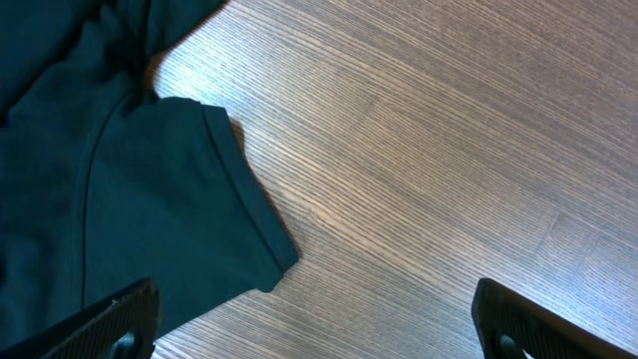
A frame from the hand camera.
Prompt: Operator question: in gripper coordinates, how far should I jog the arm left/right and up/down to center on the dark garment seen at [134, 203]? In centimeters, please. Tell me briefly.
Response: Move 11.8 cm to the left and 3.2 cm down.

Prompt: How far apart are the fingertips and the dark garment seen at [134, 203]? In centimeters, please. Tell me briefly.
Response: Around 16.3 cm, I'd say.

